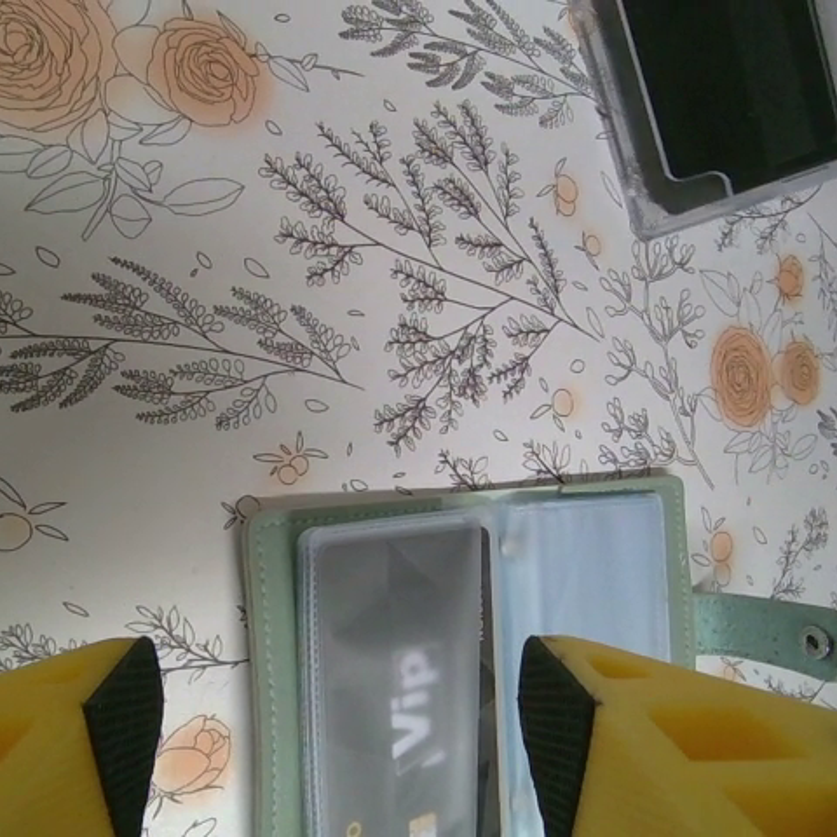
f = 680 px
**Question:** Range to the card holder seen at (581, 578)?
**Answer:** Roughly 8 inches.

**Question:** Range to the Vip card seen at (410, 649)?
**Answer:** Roughly 7 inches.

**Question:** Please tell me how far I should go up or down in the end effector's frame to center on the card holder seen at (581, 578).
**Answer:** Down: 2 inches.

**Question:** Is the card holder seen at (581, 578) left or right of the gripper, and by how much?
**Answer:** Right: 3 inches.

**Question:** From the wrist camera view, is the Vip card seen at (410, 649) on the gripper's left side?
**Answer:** No.

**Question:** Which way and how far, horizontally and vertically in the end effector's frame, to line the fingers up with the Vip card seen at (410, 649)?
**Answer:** Right: 1 inch, down: 2 inches.

